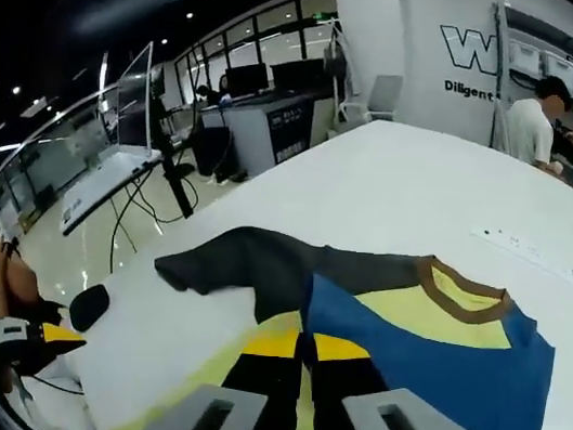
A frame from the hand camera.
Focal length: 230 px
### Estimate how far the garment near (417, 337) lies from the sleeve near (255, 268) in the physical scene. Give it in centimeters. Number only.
20.3

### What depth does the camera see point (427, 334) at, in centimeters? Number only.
17.1

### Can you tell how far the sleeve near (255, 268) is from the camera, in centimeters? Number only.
27.8

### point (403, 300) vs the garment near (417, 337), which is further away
point (403, 300)

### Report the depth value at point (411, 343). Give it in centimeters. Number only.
16.4

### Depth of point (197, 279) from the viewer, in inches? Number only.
11.0

